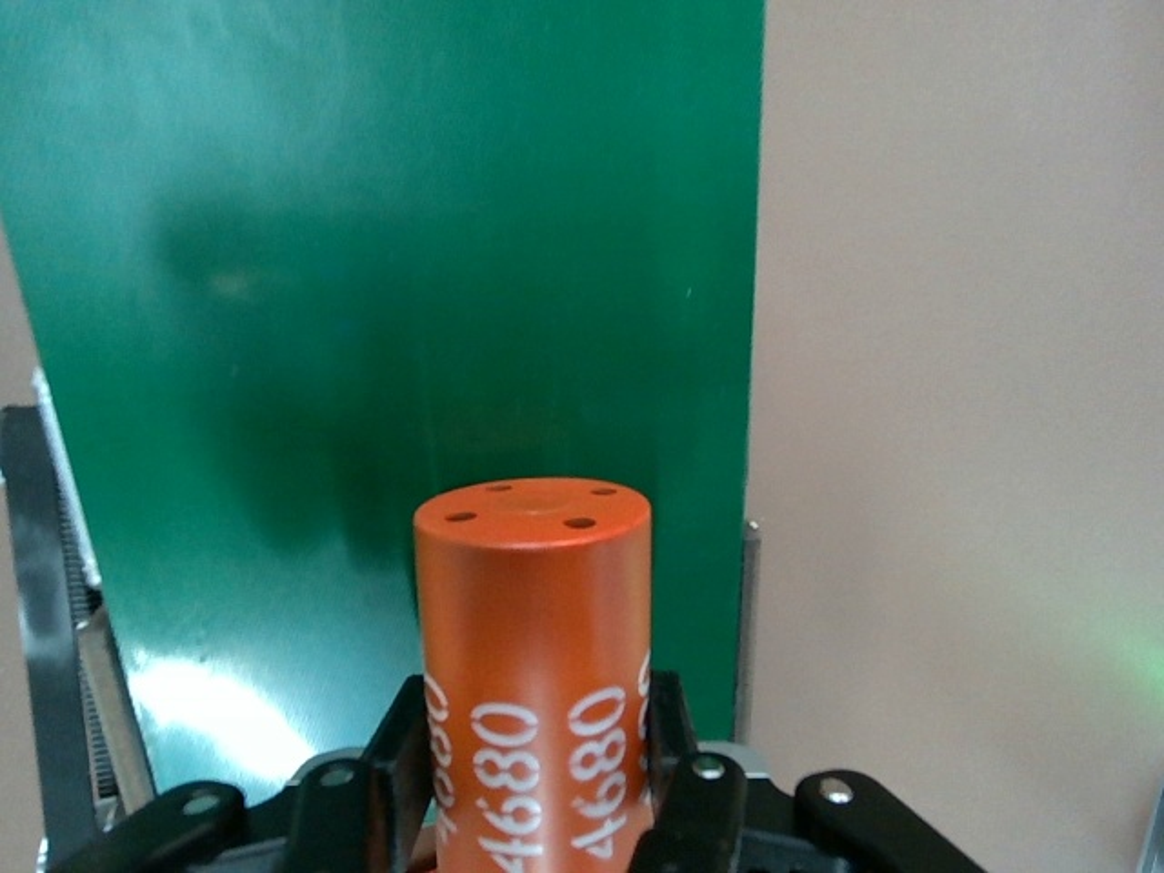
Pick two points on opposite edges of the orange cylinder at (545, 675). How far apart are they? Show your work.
Actual size: about 4.0 cm
Edges: (426, 675), (648, 675)
Size in the image = 648 - 426 = 222 px
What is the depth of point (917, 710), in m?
0.33
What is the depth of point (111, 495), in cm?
14.3
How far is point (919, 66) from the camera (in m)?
0.24
